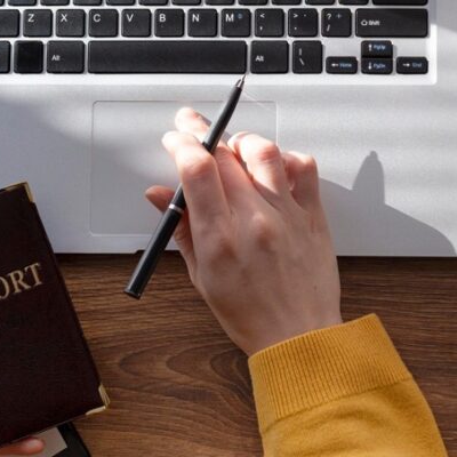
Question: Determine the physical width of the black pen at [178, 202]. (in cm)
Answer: That'd be about 0.8 cm.

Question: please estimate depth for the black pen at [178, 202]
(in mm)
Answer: About 678 mm from the camera.

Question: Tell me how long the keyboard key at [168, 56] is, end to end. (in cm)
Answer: Around 9.1 cm, longest side.

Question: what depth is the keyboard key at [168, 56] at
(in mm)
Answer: Approximately 711 mm.

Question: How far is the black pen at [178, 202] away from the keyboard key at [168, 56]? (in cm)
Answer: My estimate is 9.2 cm.

